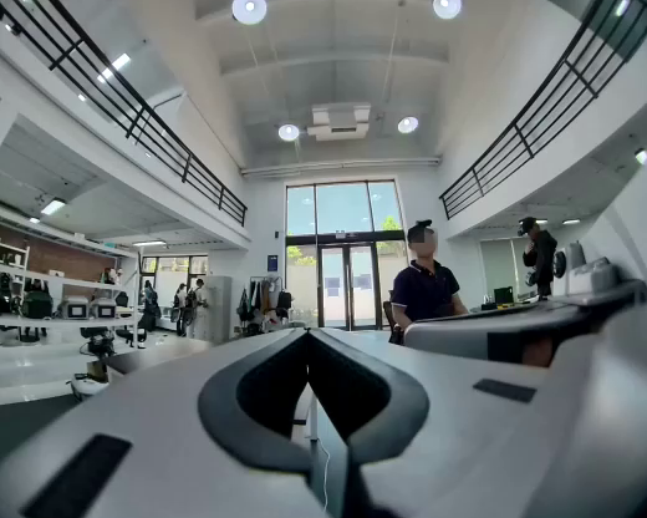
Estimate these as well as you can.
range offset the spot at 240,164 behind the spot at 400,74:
1.7 m
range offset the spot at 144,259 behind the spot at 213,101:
2.3 m
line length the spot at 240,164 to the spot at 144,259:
5.2 m
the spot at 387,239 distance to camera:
5.6 m
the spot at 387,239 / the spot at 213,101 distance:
6.1 m
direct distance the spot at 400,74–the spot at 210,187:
5.7 m
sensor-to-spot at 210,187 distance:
3.7 m
